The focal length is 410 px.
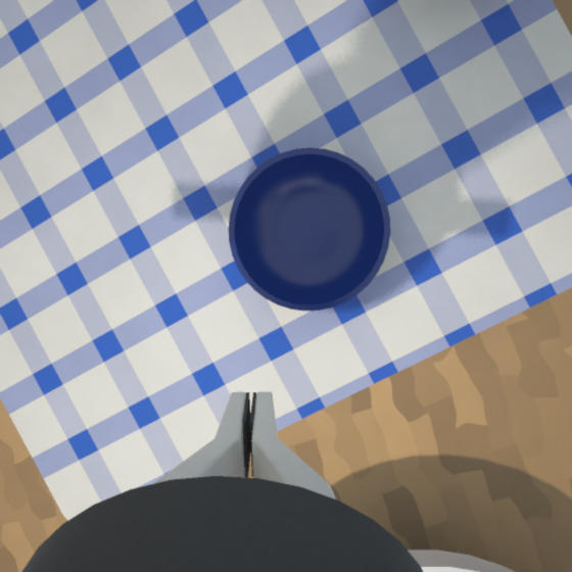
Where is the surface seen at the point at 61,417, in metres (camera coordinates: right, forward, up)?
(-0.135, 0.249, -0.079)

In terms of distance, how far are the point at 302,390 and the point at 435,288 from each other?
90 millimetres

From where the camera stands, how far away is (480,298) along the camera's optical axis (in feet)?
0.707

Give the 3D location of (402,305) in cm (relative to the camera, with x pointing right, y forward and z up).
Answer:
(6.2, 22.1, -1.1)

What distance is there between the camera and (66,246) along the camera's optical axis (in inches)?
9.52

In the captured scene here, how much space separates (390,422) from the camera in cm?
22.5

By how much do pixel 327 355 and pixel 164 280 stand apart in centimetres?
10.1

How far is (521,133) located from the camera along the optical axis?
208 millimetres

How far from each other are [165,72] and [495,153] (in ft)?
0.593

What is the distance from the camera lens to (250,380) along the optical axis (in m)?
0.233

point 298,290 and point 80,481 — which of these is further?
point 80,481

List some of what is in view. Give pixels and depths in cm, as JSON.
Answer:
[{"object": "bowl", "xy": [308, 229], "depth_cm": 22.0}]

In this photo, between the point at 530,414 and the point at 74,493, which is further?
the point at 74,493

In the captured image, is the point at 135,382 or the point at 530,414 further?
the point at 135,382

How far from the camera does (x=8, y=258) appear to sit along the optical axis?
0.247 m

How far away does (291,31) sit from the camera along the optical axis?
21.9cm

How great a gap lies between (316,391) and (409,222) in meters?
0.104

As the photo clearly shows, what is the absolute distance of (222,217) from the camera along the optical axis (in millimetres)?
230
